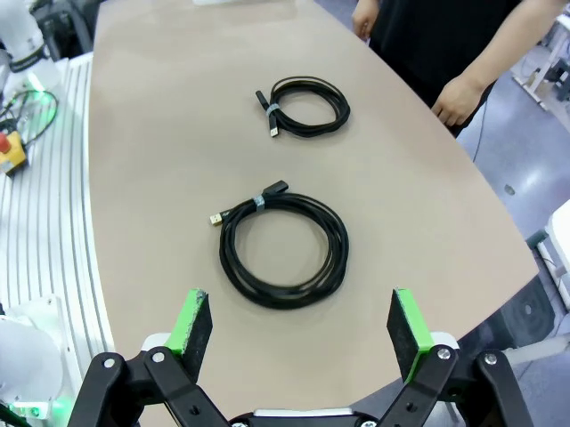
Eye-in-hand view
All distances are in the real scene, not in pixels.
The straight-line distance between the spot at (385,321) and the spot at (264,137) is 12.2in.
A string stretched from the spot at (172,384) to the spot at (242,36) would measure 28.0in.
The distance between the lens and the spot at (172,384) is 3.1in.
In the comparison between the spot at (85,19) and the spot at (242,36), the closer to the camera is the spot at (242,36).
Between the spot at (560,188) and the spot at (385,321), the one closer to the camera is the spot at (385,321).
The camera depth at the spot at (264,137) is 18.7in.
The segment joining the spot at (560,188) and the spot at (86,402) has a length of 103.2in.
